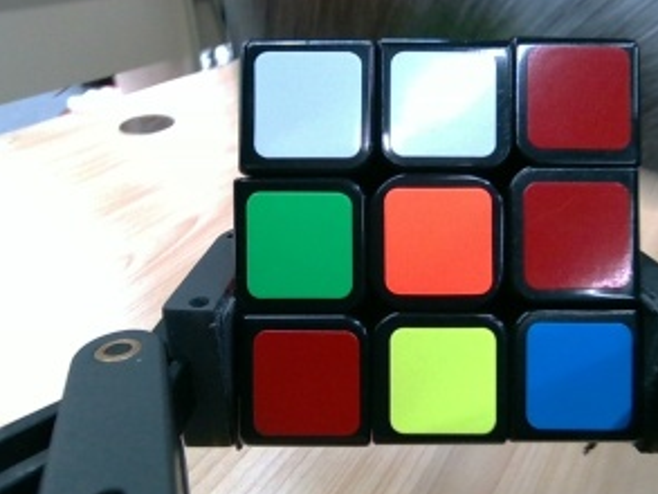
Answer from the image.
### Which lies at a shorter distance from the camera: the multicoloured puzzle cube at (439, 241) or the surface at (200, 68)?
the multicoloured puzzle cube at (439, 241)

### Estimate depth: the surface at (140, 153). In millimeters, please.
approx. 408 millimeters

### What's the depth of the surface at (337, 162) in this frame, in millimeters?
approx. 76 millimeters

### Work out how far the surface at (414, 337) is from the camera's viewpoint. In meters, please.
approx. 0.077 meters

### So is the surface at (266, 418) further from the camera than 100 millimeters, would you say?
no

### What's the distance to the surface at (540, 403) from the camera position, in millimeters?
approx. 74 millimeters

